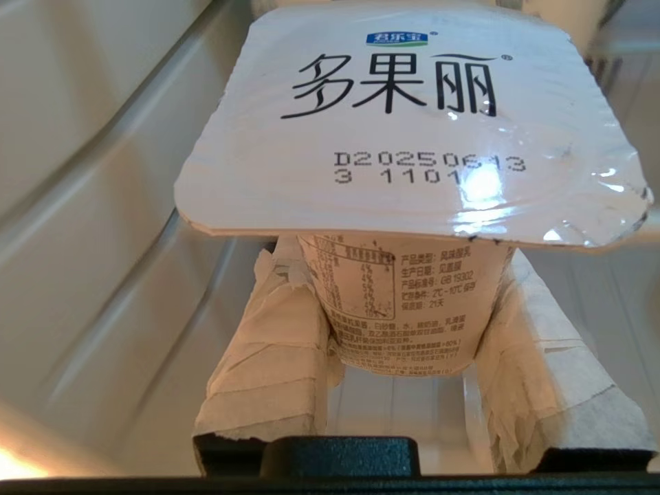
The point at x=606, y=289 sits 29 centimetres from the camera.
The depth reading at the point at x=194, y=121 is 19 centimetres.
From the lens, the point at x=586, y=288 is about 29 centimetres away.
